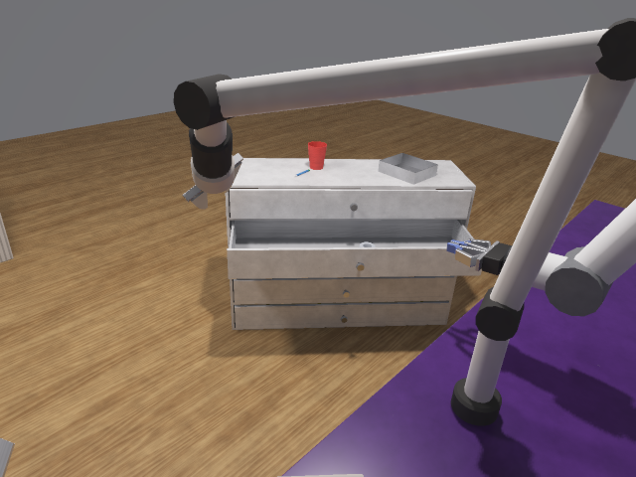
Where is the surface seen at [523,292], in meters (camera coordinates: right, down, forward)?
(0.257, 0.068, 0.616)

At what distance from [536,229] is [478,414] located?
0.296 m

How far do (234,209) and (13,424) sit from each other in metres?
0.954

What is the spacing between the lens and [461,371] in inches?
32.15

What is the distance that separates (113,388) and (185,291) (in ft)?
1.923

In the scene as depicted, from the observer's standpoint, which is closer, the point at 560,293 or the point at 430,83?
the point at 430,83

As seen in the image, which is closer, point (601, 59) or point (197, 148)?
point (601, 59)

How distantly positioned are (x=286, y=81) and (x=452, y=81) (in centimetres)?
17.3

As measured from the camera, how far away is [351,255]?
5.240 ft

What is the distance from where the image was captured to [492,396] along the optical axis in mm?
717

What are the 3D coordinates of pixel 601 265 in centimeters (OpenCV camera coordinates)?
(40.1, 3.9, 69.4)

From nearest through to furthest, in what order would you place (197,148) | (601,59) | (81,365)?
(601,59), (197,148), (81,365)

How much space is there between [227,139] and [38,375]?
1491 millimetres

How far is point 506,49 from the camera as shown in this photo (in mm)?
483

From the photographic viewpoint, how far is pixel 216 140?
0.613 meters

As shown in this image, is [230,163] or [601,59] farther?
[230,163]

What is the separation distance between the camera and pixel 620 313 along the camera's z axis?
0.981m

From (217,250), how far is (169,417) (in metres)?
1.062

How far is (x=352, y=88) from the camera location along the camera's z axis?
515mm

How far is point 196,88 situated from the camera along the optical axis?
1.738 feet

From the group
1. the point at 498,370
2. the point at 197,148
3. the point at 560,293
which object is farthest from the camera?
the point at 560,293

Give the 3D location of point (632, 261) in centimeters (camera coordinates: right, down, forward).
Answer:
(43.4, 3.2, 67.8)

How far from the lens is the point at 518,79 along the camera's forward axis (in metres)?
0.492
